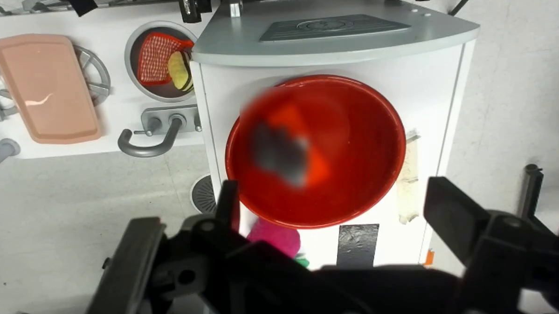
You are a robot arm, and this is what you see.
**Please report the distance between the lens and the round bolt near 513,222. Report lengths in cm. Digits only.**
11.7

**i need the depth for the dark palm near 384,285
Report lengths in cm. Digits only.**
9.0

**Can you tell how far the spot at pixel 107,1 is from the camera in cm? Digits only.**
65.7

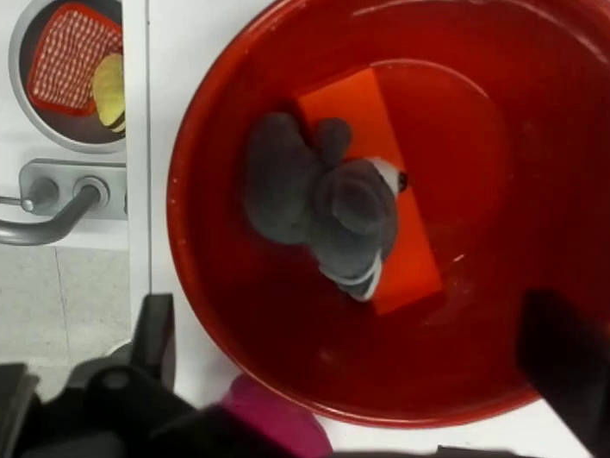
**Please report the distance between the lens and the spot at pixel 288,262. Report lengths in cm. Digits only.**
25.0

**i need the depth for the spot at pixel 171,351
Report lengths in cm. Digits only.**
13.9

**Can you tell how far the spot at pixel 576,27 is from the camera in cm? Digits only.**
19.5

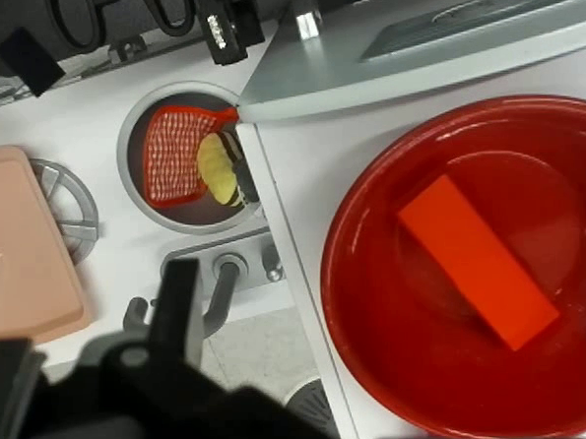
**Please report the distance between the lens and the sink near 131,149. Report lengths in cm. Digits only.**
73.9

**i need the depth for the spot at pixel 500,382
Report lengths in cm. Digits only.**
34.3

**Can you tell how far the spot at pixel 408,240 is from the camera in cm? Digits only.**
34.8

